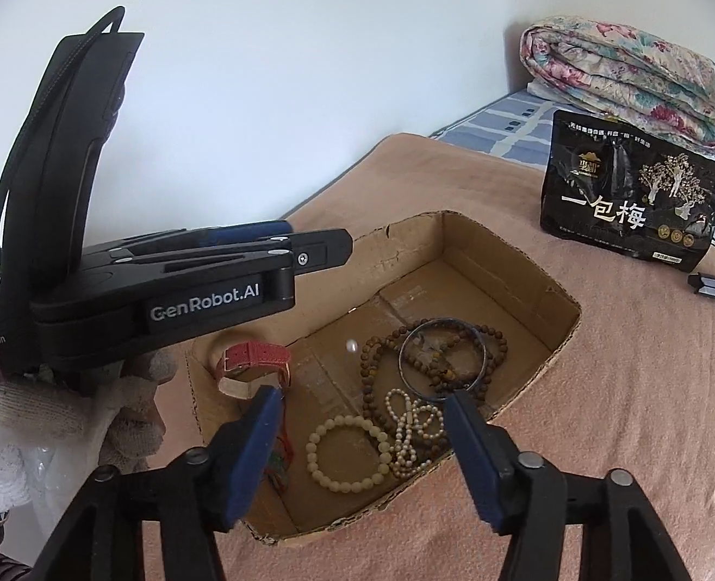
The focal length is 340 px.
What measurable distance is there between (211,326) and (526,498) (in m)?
0.09

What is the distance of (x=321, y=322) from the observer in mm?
298

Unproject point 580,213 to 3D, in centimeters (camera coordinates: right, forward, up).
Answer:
(25.0, 30.9, 8.9)

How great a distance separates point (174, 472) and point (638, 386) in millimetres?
318

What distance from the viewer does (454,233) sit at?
0.991 ft

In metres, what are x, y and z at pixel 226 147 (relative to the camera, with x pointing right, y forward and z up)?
(-0.156, 0.354, 0.173)

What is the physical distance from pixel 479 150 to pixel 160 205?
513 millimetres

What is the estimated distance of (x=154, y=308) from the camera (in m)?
0.07

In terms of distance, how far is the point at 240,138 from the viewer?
1.188 ft

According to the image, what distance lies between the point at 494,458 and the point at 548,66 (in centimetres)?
108.2

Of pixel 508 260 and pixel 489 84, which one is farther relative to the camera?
pixel 489 84

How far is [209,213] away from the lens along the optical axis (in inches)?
14.76

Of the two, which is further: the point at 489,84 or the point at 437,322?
the point at 489,84

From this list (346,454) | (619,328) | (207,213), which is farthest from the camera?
(207,213)

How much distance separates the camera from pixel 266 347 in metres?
0.23

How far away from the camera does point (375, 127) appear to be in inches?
20.66

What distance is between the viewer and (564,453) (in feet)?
0.61
